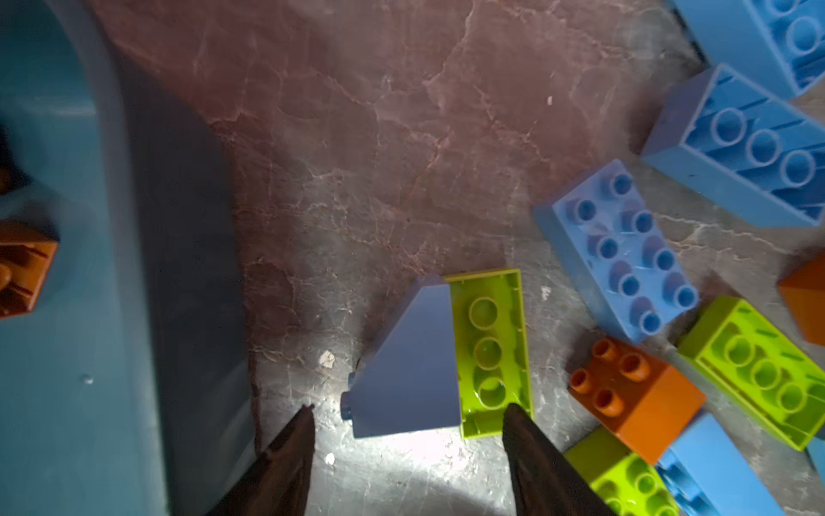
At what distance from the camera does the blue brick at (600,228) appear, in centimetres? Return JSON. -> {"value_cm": 11.3}
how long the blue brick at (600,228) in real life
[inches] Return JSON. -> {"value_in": 2.5}
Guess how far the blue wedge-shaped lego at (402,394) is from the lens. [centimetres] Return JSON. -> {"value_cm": 10.1}
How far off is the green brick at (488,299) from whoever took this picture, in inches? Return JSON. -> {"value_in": 4.7}
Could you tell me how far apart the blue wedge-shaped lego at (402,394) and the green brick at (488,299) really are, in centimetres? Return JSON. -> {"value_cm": 4.9}
